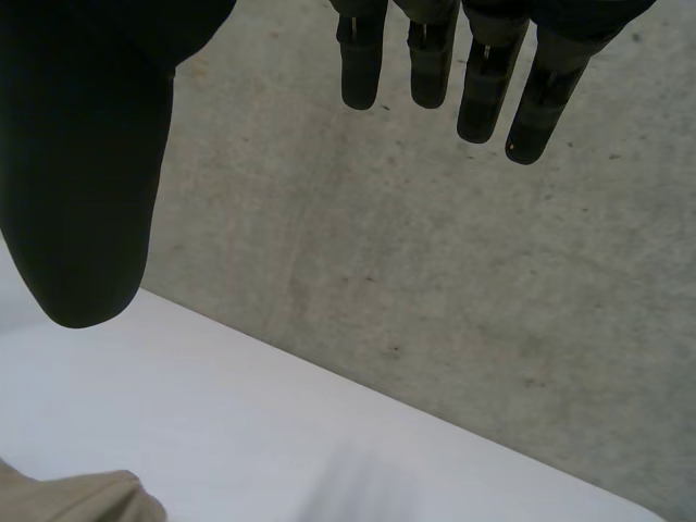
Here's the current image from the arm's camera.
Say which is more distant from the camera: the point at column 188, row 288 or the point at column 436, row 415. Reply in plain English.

Comparing how far the point at column 188, row 288 and the point at column 436, row 415 are from the camera, the farther is the point at column 188, row 288.

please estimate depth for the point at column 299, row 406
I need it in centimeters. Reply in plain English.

Judging by eye, the point at column 299, row 406 is 59.6 cm from the camera.

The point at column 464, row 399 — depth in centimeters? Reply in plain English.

The point at column 464, row 399 has a depth from the camera of 65.9 cm.

